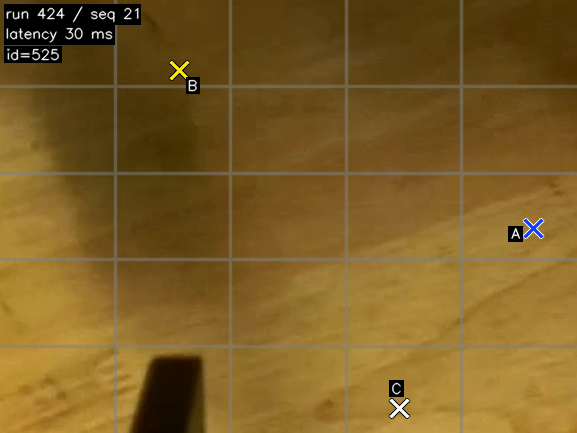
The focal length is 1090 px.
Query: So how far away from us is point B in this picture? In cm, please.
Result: About 19.9 cm
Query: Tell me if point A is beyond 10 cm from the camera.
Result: Yep
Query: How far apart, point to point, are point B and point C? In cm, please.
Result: About 8.8 cm
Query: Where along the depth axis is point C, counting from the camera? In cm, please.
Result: About 23.4 cm
